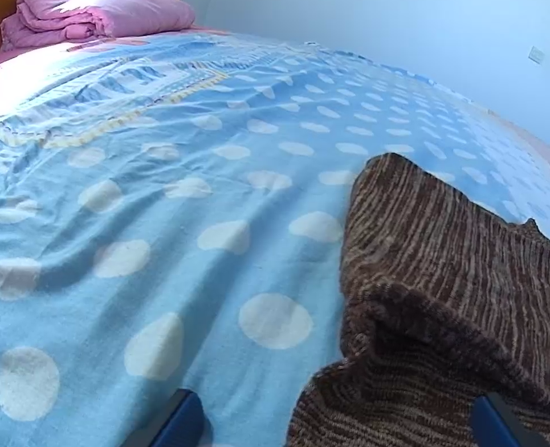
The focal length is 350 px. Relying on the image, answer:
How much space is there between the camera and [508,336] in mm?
139

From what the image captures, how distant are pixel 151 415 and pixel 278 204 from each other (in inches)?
5.73

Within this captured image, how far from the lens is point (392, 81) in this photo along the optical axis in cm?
82.4

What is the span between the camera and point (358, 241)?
0.177 meters

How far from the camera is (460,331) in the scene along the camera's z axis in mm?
112

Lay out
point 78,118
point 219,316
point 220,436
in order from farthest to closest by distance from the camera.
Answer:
point 78,118
point 219,316
point 220,436

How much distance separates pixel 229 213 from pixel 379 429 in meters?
0.140

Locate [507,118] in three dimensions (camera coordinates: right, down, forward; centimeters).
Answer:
(141.6, -76.1, 180.5)

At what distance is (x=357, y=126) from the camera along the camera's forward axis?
38.8 centimetres

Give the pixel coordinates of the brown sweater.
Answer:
(459, 309)

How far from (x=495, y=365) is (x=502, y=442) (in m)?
0.051

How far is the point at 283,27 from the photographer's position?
6.476 ft

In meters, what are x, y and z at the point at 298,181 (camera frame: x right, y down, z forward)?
(0.016, -0.030, 0.248)

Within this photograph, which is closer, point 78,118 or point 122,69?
point 78,118

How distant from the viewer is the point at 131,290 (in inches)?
5.53

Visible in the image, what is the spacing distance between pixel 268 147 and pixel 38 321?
222 mm

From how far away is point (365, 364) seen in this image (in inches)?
4.48

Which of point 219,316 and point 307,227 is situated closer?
point 219,316
